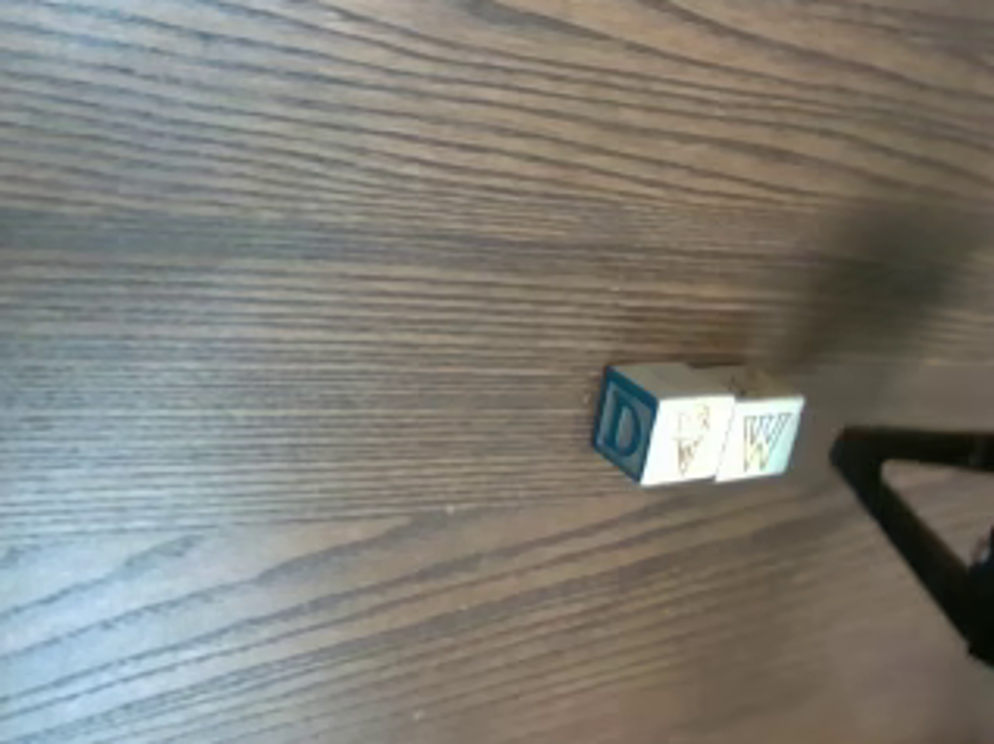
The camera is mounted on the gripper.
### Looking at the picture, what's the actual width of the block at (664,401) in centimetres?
Approximately 4.0cm.

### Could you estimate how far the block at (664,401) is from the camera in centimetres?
I'd estimate 30.6cm.

